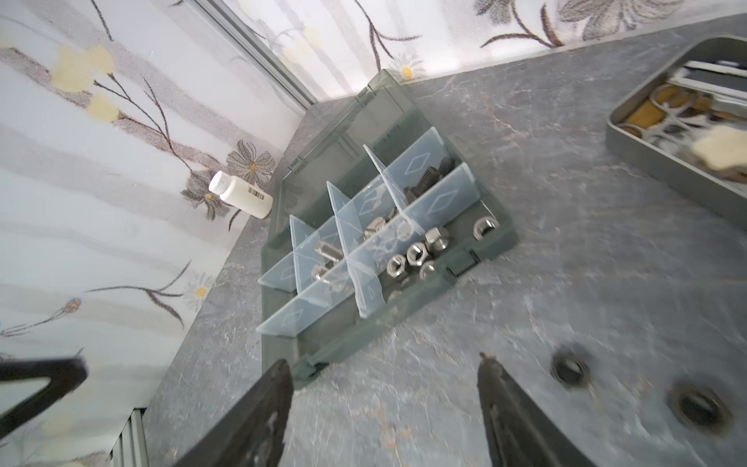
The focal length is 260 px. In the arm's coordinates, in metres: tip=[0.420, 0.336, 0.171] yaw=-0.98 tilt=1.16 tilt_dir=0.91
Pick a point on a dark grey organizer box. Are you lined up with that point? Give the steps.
Dark grey organizer box: pixel (652, 154)
Spot straight below the gripper: (500, 393)
Error right in the image ≈ 0.144 m
Error up in the image ≈ 0.130 m
Image right, in the arm's axes = (cos(yaw), sin(yaw)) = (cos(-0.98), sin(-0.98)) = (0.557, -0.830)
Image up, in the arm's axes = (-sin(yaw), cos(yaw)) = (0.830, 0.557)
Move = error right × image right + error up × image up = 0.144 × (0.557, -0.830) + 0.130 × (0.830, 0.557) = (0.188, -0.047) m
Goal = tip + move = (0.420, 0.336) + (0.188, -0.047) = (0.608, 0.289) m
Length of the move = √(0.188² + (-0.047)²) = 0.194 m
Lined up (within 0.02 m)? 0.194 ≥ 0.02, so no
